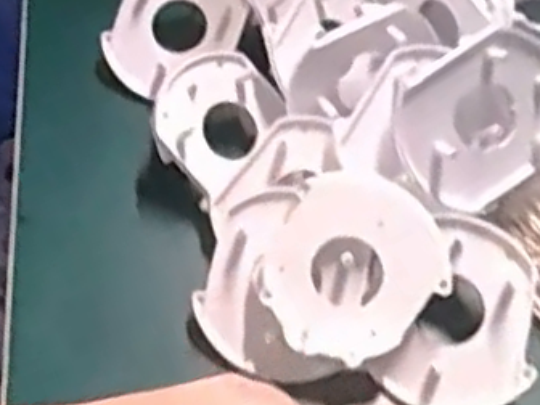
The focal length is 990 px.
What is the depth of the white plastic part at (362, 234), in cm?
36.9
